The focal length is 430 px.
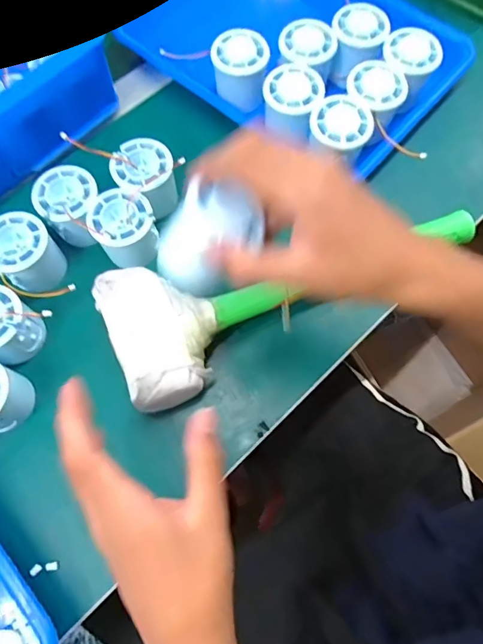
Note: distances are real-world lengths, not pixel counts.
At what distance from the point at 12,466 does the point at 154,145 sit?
12.03 inches

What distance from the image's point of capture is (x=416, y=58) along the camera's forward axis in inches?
16.52

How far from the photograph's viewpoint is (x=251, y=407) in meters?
0.37

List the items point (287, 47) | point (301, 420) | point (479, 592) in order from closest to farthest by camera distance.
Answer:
1. point (479, 592)
2. point (287, 47)
3. point (301, 420)

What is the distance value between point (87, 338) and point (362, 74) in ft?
1.20

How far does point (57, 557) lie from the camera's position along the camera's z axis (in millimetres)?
336

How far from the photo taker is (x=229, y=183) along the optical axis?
0.28 m

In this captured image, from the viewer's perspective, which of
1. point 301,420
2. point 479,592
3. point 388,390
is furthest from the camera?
point 388,390

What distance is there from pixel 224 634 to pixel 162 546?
6.2 centimetres

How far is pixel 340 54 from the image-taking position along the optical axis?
17.67 inches

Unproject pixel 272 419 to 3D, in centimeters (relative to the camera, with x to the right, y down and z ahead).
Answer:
(2.6, 8.2, 36.3)

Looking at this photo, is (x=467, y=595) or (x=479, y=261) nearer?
(x=479, y=261)

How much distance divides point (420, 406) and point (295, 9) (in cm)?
87.3

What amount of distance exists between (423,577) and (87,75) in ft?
1.87

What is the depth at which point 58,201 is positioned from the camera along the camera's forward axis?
38.6 centimetres

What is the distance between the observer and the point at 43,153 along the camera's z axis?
1.418 feet

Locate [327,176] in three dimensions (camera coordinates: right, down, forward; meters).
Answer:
(0.047, -0.080, 0.236)

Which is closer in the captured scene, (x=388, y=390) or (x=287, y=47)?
(x=287, y=47)

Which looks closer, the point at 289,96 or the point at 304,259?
the point at 304,259

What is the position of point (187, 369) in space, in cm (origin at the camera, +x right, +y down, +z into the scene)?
(-4.1, 3.6, 32.9)

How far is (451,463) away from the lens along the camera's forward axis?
0.53 metres

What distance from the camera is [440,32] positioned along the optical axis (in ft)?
1.56

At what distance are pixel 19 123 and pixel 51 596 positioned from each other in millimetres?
395
